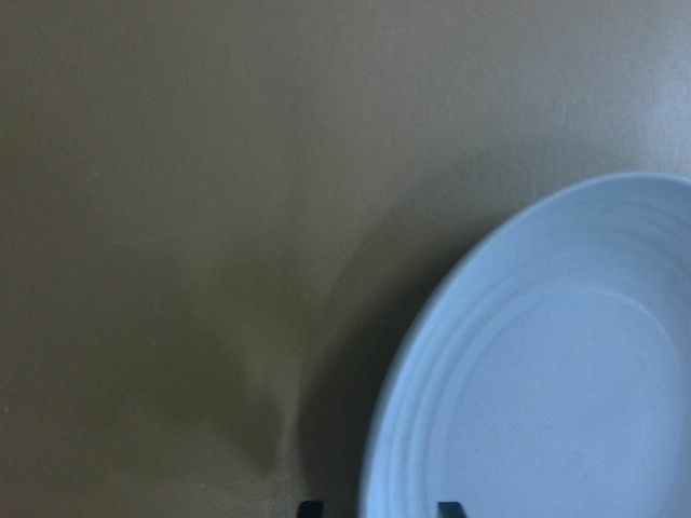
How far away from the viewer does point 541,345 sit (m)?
0.198 m

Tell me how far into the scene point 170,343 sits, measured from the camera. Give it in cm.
15.1 cm

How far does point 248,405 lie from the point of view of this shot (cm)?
16.1 cm

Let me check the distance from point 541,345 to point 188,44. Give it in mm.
165 mm

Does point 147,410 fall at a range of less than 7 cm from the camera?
no

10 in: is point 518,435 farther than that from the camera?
no

